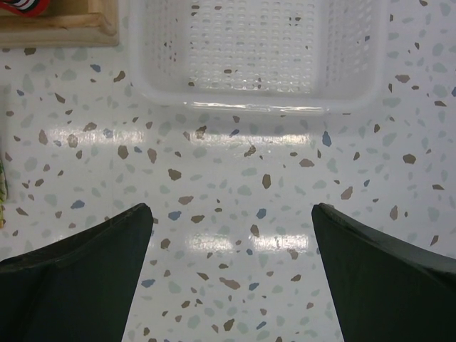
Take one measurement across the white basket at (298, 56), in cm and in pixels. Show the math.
Real span: about 26.1 cm
Edges: (130, 56), (384, 56)
Apparent span = 384 - 130 = 254 px
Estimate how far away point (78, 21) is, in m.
0.327
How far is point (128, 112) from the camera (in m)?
0.385
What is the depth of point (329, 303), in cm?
39.9
